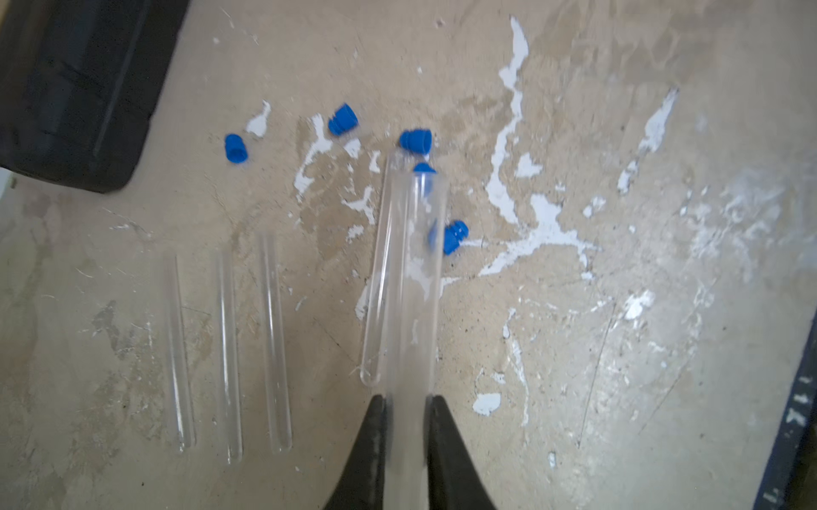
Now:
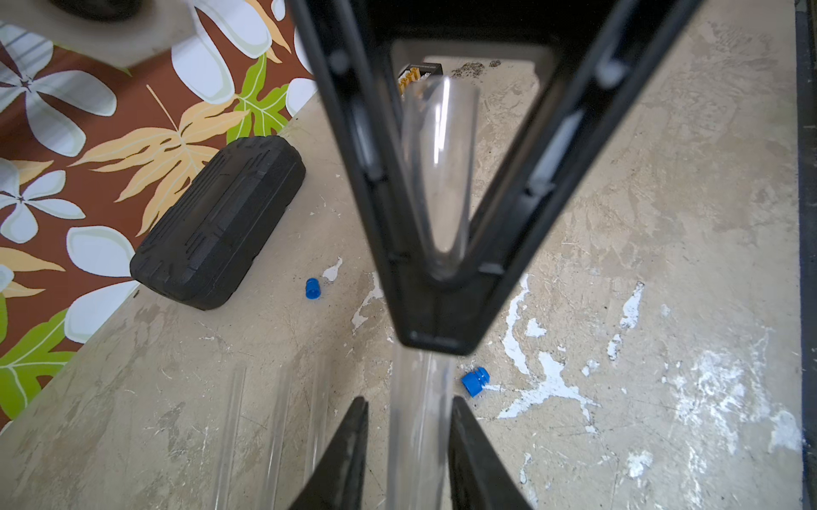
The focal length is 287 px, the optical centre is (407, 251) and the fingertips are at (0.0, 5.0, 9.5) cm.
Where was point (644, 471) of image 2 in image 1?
[642, 312]
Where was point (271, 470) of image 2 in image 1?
[228, 355]
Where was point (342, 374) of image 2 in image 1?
[291, 249]
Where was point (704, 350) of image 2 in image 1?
[741, 169]
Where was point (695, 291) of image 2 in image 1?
[747, 91]
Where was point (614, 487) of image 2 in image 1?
[606, 331]
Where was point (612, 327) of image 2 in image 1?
[628, 153]
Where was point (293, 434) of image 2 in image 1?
[246, 319]
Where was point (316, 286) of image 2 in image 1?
[240, 144]
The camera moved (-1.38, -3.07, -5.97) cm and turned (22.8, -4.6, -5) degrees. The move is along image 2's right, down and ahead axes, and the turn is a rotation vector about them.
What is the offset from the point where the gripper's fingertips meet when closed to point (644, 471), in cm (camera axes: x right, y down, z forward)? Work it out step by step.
Match in image 1: (642, 312)
Lens distortion: small
With the camera's turn undone = (642, 312) rotated by (-22.8, 4.6, 5) degrees = (729, 494)
Shift in x = 729 - 644 = 85 px
Pixels from centre = 729 - 407 = 322 px
Depth = (focal length * move right - pixels from centre * move ahead) / shift = (287 * (-1.38) - 322 * (-5.97)) / 85 = (-396.06 - (-1922.34)) / 85 = 1526.28 / 85 = 18.0 cm
Right of the camera ~ 15.0 cm
Down from the camera ~ 13.0 cm
From the fingertips = (right, down, depth) - fingertips = (15.0, 13.0, 18.0) - (0.0, 5.0, 9.5) = (15.0, 8.0, 8.5) cm
Would the fingertips close on that exact spot? no
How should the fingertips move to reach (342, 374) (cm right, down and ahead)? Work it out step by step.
Match in image 1: (291, 249)
Lens distortion: small
With the camera's turn undone = (291, 249) rotated by (-22.8, 4.6, 5) degrees = (305, 357)
Shift in x = 305 - 342 = -37 px
Pixels from centre = 305 - 407 = -102 px
Depth = (focal length * move right - pixels from centre * move ahead) / shift = (287 * (-1.38) - (-102) * (-5.97)) / (-37) = (-396.06 - 608.94) / (-37) = -1005 / (-37) = 27.2 cm
Right of the camera ~ -6.1 cm
Down from the camera ~ 10.9 cm
From the fingertips = (right, down, depth) - fingertips = (-6.1, 10.9, 27.2) - (0.0, 5.0, 9.5) = (-6.1, 5.9, 17.7) cm
Would the fingertips close on that exact spot? no
